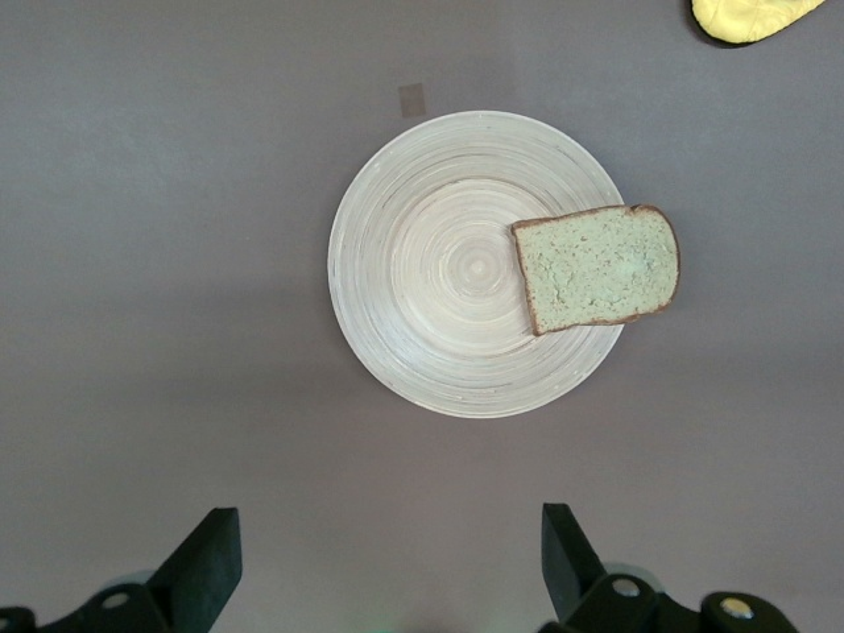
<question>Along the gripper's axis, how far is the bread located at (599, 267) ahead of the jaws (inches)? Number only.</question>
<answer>13</answer>
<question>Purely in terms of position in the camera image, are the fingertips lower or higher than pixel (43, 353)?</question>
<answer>lower</answer>
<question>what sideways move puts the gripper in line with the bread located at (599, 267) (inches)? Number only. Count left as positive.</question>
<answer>-7</answer>
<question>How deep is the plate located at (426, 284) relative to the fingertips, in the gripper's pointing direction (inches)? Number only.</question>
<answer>15</answer>
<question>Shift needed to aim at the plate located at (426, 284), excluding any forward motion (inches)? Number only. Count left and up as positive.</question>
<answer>[+0, +3]</answer>
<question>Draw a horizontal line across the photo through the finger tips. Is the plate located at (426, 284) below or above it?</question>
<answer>above</answer>
